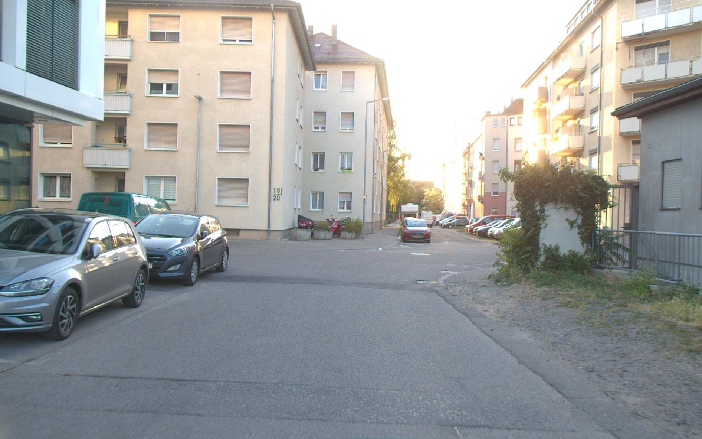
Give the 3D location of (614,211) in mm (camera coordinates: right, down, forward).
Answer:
(6464, -187, 14626)

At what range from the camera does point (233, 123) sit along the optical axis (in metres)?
32.3

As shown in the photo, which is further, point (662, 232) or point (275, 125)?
point (275, 125)

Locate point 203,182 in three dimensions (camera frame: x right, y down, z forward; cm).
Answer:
(-794, -189, 3232)

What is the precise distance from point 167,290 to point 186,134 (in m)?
21.6

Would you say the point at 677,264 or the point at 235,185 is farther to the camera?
the point at 235,185

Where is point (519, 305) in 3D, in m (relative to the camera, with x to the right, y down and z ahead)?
(3.08, 1.49, 10.92)

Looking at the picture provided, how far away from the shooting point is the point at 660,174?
13542mm

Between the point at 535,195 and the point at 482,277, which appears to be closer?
the point at 535,195

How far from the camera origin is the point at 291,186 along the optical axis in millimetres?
36263

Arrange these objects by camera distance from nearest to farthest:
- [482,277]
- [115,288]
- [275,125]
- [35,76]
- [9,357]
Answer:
1. [9,357]
2. [115,288]
3. [35,76]
4. [482,277]
5. [275,125]

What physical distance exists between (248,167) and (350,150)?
690 inches

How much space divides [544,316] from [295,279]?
260 inches

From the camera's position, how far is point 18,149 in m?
49.0

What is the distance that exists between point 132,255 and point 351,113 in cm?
4052

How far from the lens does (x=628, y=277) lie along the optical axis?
40.5 feet

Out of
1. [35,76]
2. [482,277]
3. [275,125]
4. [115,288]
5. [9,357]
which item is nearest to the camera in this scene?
[9,357]

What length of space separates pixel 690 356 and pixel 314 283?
892 centimetres

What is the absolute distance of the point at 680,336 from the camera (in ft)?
23.2

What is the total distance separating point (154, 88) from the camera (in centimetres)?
3378

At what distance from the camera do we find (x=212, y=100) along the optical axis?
106 feet

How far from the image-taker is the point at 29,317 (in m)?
6.74

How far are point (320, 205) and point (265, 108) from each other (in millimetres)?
17820
